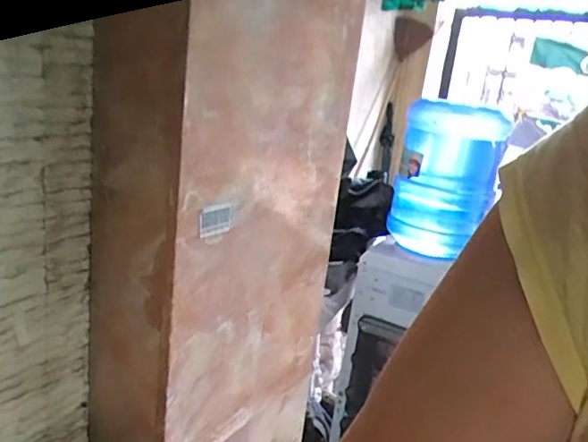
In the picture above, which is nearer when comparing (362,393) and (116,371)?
(116,371)

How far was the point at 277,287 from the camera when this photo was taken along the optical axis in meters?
0.837

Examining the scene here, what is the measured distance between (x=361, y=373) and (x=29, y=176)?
111.8cm

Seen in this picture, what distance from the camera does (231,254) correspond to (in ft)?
2.361

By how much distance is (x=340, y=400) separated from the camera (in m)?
1.482

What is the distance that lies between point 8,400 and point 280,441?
0.503 m

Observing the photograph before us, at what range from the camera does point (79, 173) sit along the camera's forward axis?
0.677m

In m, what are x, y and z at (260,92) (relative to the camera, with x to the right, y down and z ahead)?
(-0.046, -0.177, 0.721)

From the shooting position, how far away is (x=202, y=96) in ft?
1.913

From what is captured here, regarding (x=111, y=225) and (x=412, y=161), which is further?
(x=412, y=161)

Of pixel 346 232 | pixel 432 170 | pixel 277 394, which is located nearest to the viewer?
pixel 277 394

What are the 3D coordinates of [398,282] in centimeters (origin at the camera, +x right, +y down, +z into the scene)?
(27.0, 15.9, 135.1)

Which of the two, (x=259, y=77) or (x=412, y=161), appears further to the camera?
(x=412, y=161)

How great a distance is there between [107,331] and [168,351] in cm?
11.3

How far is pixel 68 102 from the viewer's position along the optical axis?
2.124 ft

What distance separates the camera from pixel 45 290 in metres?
0.675

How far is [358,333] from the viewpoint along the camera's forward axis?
1427 millimetres

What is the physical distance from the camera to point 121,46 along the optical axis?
1.536ft

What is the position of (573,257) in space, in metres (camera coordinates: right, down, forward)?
(0.099, 0.013, 0.185)

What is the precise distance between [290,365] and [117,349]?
1.165ft

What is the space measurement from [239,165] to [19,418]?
1.518 ft

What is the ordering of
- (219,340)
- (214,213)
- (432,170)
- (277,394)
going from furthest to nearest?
(432,170)
(277,394)
(219,340)
(214,213)

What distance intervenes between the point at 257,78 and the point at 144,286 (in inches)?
11.94
